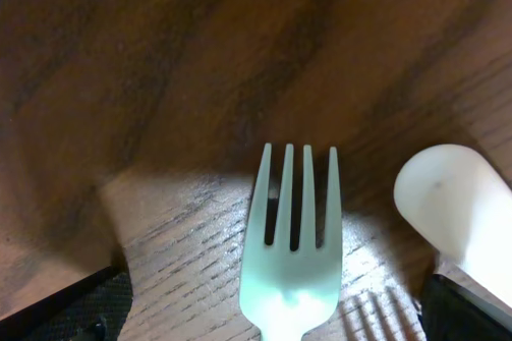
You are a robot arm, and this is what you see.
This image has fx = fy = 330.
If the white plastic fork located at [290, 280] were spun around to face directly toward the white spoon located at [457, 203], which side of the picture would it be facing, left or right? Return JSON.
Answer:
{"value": "right"}
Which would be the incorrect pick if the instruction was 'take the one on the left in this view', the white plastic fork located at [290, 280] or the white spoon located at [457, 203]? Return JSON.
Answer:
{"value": "the white spoon"}
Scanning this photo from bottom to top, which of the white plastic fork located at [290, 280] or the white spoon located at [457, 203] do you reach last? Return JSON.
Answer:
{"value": "the white spoon"}
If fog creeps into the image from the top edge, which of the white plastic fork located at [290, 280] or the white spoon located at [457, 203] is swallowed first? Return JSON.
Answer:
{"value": "the white spoon"}
